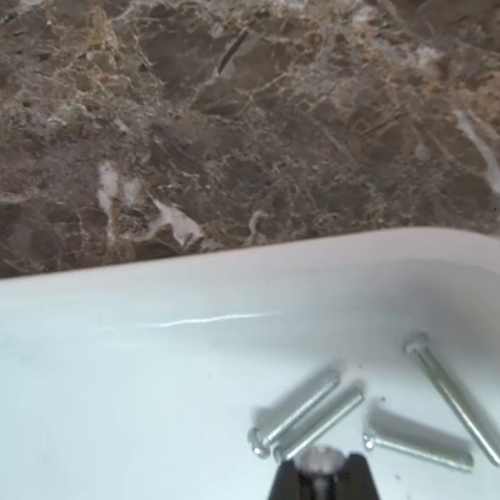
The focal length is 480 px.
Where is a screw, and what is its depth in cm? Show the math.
Position in the image: (320, 387)
Endpoints: (252, 450), (332, 369)
Apparent size = sqrt((332 - 252)^2 + (450 - 369)^2) = 114 px
Physical size ≈ 3.6 cm
Depth = focal length * physical size / apparent size = 480 * 3.6 / 114 = 15.2 cm
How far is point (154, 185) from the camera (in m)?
0.170
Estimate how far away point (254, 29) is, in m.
0.171
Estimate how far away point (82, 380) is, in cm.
16.4
